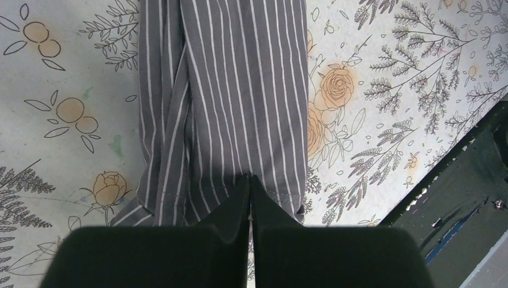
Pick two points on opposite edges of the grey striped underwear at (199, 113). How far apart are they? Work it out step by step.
Actual size ≈ 9.5 cm
Edge pixels: (140, 113), (307, 113)
Size in pixels = 307 − 140 = 167 px
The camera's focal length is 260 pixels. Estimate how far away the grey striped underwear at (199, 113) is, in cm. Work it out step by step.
Depth = focal length × actual size ÷ size in pixels = 260 × 9.5 ÷ 167 = 14.8 cm
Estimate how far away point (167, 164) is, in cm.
13.4
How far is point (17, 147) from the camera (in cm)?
12.1
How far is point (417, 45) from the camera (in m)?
0.20
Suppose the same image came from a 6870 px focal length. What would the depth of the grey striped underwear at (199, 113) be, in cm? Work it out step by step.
Depth = focal length × actual size ÷ size in pixels = 6870 × 9.5 ÷ 167 = 390.8 cm
